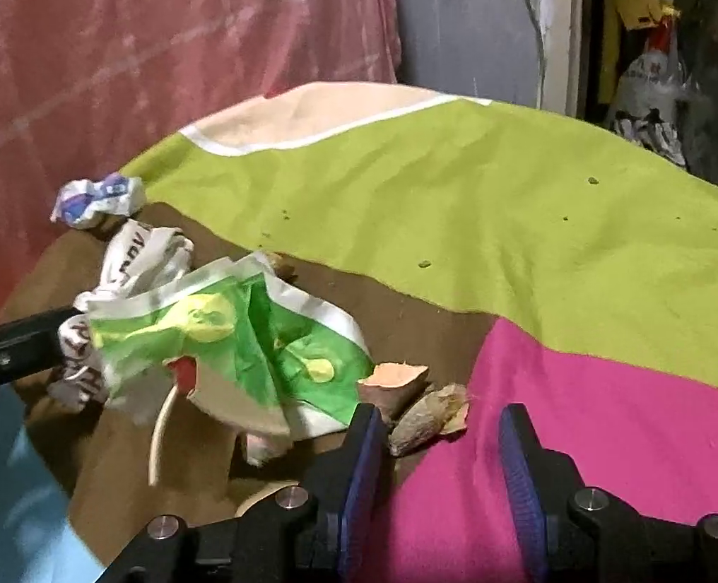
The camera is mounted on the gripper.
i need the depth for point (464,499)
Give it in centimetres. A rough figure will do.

Roughly 10 cm from the viewpoint.

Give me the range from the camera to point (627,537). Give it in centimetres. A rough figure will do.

6 cm.

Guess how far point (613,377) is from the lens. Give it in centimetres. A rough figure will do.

The depth is 12 cm.

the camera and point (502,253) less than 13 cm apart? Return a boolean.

false

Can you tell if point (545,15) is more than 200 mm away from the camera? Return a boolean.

true

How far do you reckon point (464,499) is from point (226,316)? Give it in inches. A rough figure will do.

Roughly 3 in in a straight line.

